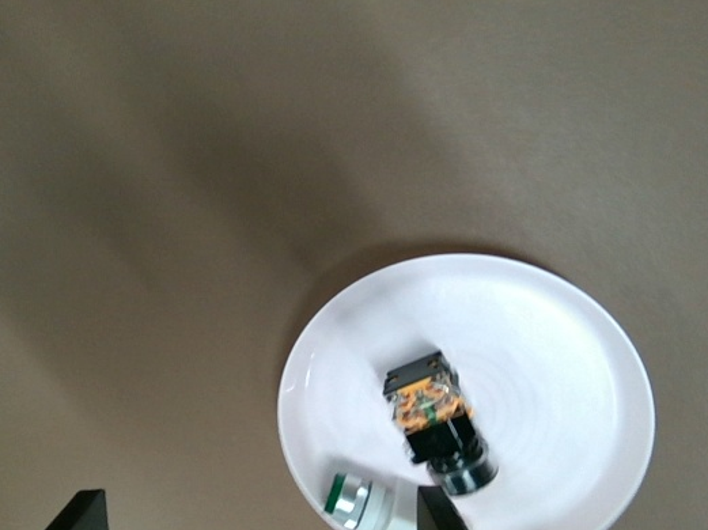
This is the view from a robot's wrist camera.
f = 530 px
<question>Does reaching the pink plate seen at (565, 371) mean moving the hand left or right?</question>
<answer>Going by the photo, right.</answer>
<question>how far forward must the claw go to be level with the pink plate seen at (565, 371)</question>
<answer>Approx. 9.7 centimeters.</answer>
